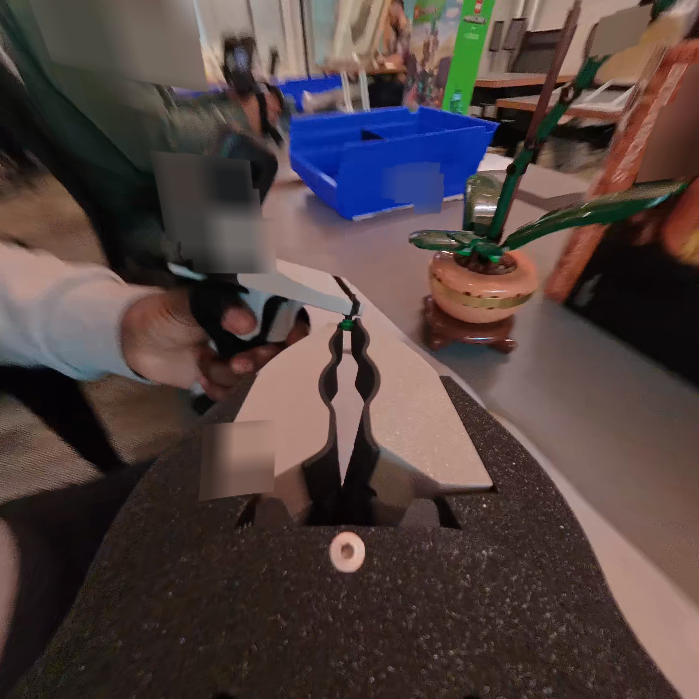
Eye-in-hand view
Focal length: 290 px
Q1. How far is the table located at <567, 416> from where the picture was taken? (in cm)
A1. roughly 21.2 cm

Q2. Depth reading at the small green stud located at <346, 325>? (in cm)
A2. roughly 13.0 cm

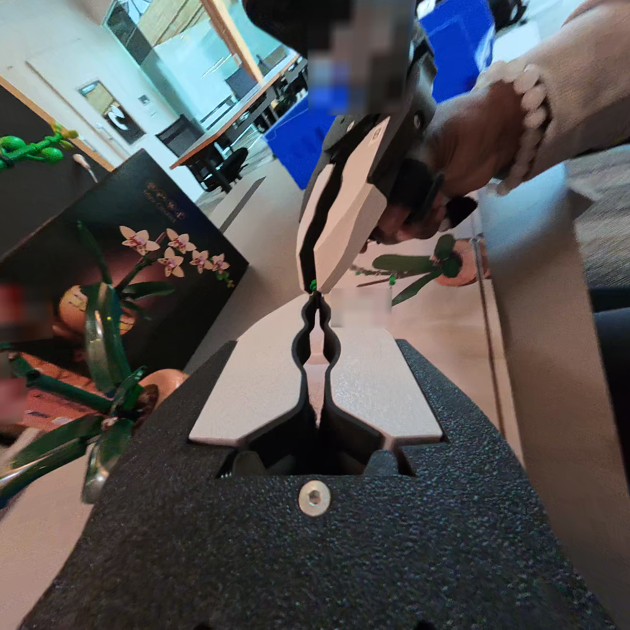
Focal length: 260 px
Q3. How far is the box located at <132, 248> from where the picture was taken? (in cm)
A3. roughly 29.1 cm

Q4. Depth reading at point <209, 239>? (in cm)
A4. roughly 36.7 cm

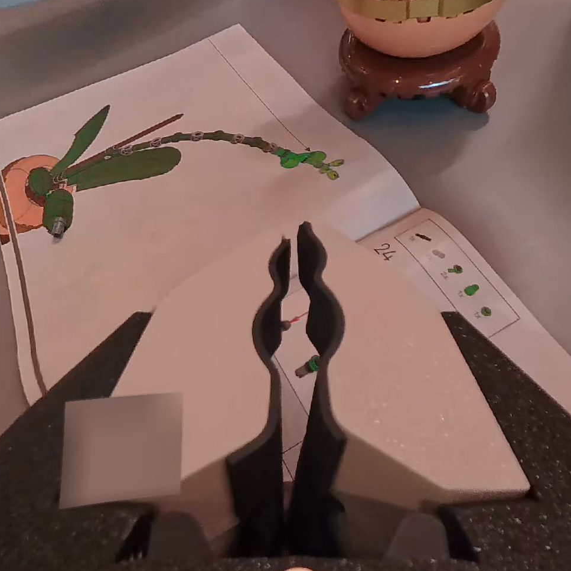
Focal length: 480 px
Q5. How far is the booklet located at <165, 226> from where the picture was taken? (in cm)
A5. roughly 22.6 cm

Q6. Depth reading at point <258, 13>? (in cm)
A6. roughly 31.5 cm

